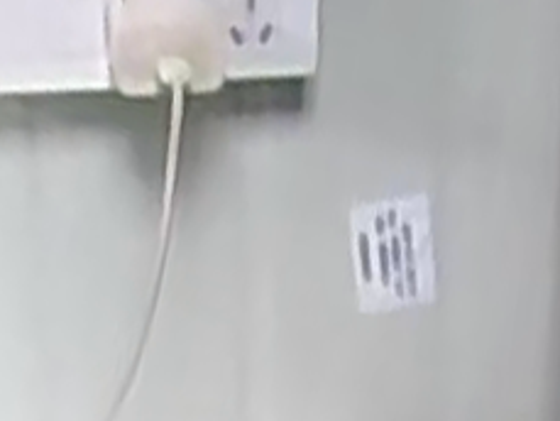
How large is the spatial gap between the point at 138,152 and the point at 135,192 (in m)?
0.031

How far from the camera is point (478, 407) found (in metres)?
1.302

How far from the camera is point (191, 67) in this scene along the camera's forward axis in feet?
2.408

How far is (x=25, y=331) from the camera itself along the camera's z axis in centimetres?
88.3

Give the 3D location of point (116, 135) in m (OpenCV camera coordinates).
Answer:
(-0.074, -0.034, 0.804)

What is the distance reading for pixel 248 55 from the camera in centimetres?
77.2

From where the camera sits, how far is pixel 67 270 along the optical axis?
2.842ft

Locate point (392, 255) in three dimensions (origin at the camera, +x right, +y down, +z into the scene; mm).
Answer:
(54, 22, 883)

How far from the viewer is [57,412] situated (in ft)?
2.970

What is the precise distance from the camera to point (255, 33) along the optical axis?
776 millimetres

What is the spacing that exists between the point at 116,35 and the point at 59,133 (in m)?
0.063

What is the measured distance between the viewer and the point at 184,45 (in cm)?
76.2

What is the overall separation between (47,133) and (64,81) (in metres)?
0.037

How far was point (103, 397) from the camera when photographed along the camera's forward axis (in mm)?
909

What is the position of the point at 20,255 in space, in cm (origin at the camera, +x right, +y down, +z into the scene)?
(-12.5, 2.2, 85.6)
